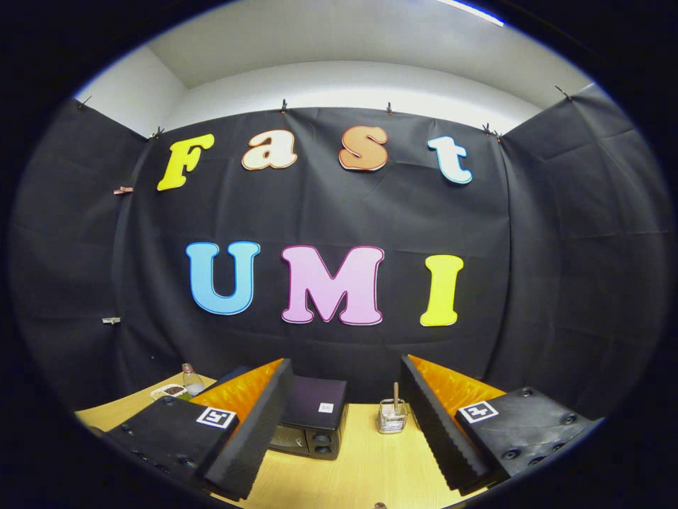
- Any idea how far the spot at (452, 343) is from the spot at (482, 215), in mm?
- ~640 mm
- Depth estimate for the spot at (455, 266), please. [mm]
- ~804 mm
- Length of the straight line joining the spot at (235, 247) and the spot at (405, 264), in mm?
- ~652 mm
